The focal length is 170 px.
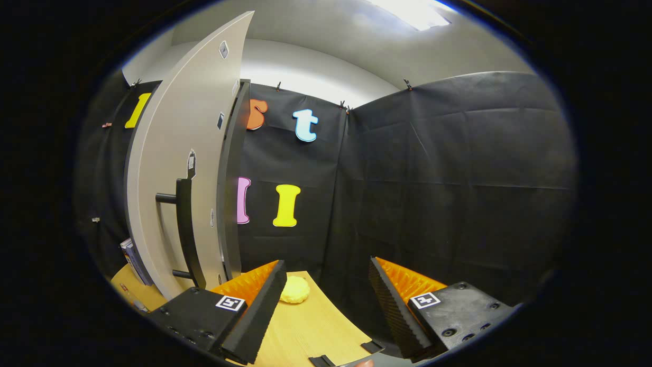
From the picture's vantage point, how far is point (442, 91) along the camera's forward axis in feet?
1.609

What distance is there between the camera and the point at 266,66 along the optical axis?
36.59 inches

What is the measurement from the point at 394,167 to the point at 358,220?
1.195 feet

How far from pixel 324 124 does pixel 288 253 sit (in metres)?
0.948

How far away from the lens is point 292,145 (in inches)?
37.24

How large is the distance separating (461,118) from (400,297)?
685 millimetres

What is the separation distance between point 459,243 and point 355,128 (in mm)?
900

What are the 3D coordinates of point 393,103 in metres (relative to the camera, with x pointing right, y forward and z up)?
(0.347, 0.742, 0.468)

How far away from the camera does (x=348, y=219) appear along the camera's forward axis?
3.052ft

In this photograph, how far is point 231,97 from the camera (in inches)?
11.95

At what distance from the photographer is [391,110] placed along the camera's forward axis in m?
0.752

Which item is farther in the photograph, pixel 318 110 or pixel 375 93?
pixel 375 93

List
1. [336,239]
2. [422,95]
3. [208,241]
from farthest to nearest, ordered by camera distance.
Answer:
[336,239] → [422,95] → [208,241]

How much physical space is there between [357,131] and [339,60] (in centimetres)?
105.8

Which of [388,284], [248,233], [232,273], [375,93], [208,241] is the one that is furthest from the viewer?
[375,93]

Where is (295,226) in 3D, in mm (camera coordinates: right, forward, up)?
(-181, 961, -288)

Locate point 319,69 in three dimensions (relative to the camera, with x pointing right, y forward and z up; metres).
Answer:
(-0.058, 1.127, 1.095)

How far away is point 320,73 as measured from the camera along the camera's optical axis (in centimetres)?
112.2

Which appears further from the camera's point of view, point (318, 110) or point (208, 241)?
point (318, 110)

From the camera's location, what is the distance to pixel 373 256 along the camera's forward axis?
28.66 inches

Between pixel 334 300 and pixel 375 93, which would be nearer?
pixel 334 300

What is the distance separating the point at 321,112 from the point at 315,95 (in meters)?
0.187

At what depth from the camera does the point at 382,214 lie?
73.5 cm
